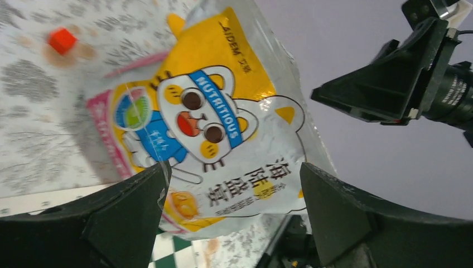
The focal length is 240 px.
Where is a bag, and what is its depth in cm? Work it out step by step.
Pixel: (209, 114)
Opposite edges: (118, 169), (299, 85)
Span in the image = sqrt((299 - 118)**2 + (169 - 85)**2) = 200 px
Actual span ~ 24.8 cm
Distance = focal length * actual span / span in the image = 240 * 24.8 / 200 = 29.8 cm
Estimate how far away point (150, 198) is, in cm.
11.7
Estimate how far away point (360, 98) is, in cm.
24.2
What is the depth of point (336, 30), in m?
0.628
